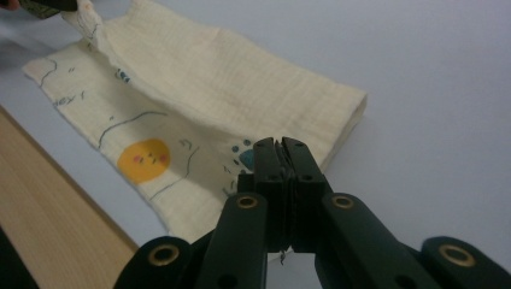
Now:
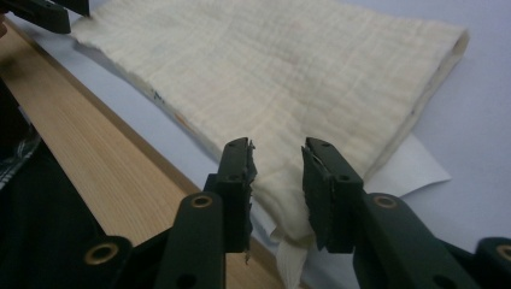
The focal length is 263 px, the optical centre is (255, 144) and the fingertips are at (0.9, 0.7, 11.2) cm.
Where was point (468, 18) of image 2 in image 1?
[367, 88]
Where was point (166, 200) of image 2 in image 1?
[105, 249]
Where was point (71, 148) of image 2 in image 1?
[6, 194]
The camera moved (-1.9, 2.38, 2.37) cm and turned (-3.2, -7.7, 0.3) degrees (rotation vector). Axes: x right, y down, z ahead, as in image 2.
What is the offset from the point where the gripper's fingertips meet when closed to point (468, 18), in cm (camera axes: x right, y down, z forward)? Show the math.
In image 1: (367, 88)
Lens distortion: small
With the camera's turn undone = (367, 88) rotated by (3.2, 7.7, -0.3) degrees = (413, 67)
Parallax in x = 413 - 468 = -55 px
Pixels from centre = 413 - 255 = 158 px
Depth = (focal length * move right - pixels from centre * move ahead) / parallax = (263 * (-1.9) - 158 * 2.37) / (-55) = (-499.7 - 374.46) / (-55) = -874.16 / (-55) = 15.9 cm
Right of the camera = (x - centre x) * depth / focal length = (468 - 255) * 15.9 / 263 = 12.9 cm
Down from the camera = (y - centre y) * depth / focal length = (18 - 144) * 15.9 / 263 = -7.6 cm
Offset = (right, down, depth) - fingertips = (12.9, -7.6, 15.9) - (0.9, 0.7, 11.2) = (12.0, -8.3, 4.7) cm
Would closing now pinch that exact spot? no
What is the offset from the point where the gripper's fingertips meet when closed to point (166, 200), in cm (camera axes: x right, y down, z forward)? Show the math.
In image 1: (105, 249)
Lens distortion: small
With the camera's turn undone = (105, 249) rotated by (3.2, 7.7, -0.3) degrees = (152, 227)
Parallax in y = 227 - 200 = 27 px
Pixels from centre = 227 - 144 = 83 px
Depth = (focal length * move down - pixels from centre * move ahead) / parallax = (263 * 2.38 - 83 * 2.37) / 27 = (625.94 - 196.71) / 27 = 429.23 / 27 = 15.9 cm
Right of the camera = (x - centre x) * depth / focal length = (166 - 255) * 15.9 / 263 = -5.4 cm
Down from the camera = (y - centre y) * depth / focal length = (200 - 144) * 15.9 / 263 = 3.4 cm
Offset = (right, down, depth) - fingertips = (-5.4, 3.4, 15.9) - (0.9, 0.7, 11.2) = (-6.3, 2.7, 4.7) cm
Would closing now pinch that exact spot? no
